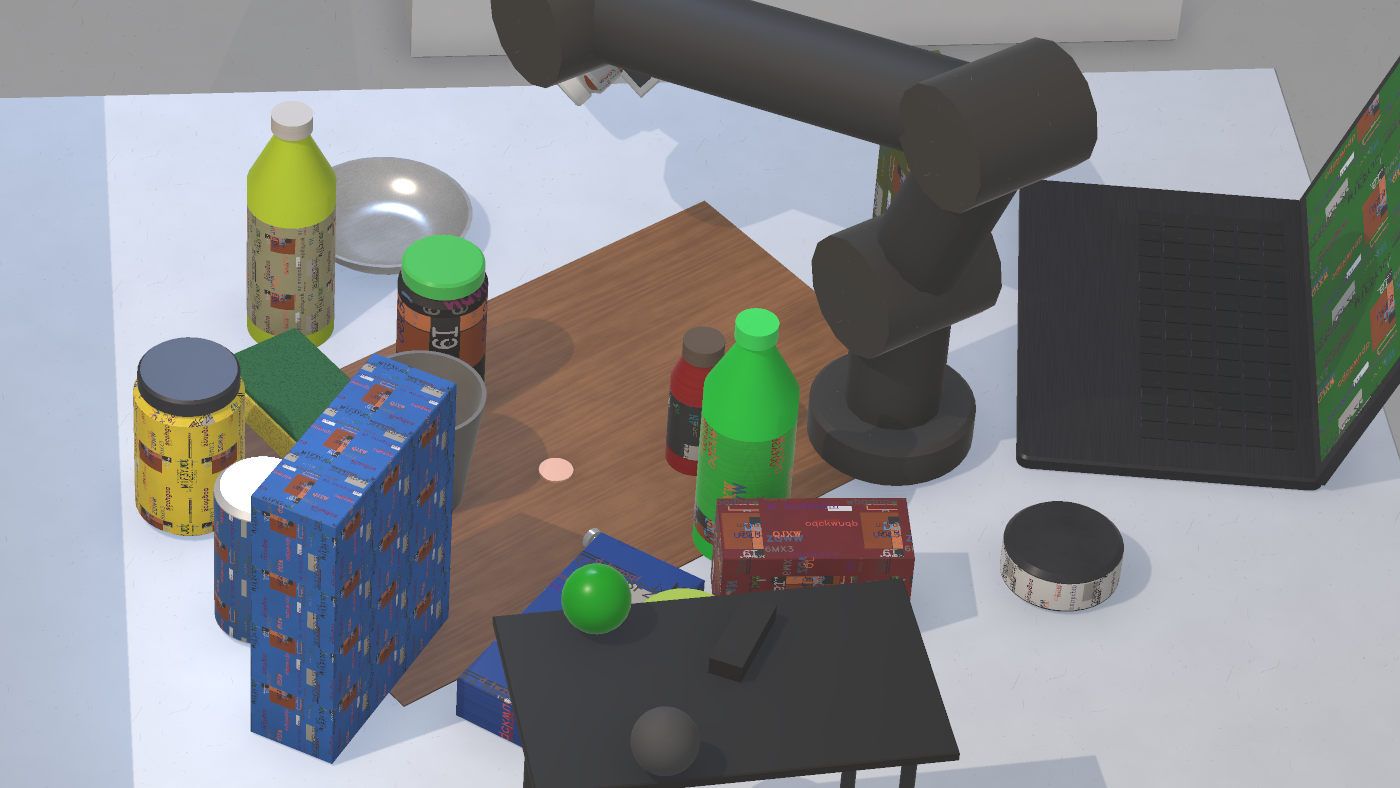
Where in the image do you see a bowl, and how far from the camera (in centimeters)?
[393,211], 391.6 centimeters

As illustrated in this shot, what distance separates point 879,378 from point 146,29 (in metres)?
1.88

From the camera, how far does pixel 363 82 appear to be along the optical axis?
5345 millimetres

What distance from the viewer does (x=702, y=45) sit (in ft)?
11.76

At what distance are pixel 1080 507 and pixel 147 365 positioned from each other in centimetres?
66.3

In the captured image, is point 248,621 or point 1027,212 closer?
point 248,621

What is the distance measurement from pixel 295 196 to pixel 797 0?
1.75 metres

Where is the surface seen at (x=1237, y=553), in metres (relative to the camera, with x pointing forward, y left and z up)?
(3.686, -0.382, -0.113)

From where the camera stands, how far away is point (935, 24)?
542.5 cm

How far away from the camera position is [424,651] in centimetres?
356.0

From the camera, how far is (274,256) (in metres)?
3.73

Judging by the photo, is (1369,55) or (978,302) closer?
(978,302)

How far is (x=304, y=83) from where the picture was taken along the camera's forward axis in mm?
5338

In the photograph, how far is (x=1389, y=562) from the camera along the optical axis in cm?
368.8

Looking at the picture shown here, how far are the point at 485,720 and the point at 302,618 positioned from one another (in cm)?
17.0

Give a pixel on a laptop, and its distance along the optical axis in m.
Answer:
[1213, 321], 3.861 m

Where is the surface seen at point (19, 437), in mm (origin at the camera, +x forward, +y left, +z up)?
(3705, 487, -31)

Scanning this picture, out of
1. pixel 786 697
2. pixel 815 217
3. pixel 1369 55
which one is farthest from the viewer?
pixel 1369 55

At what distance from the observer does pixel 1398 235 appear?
12.308ft
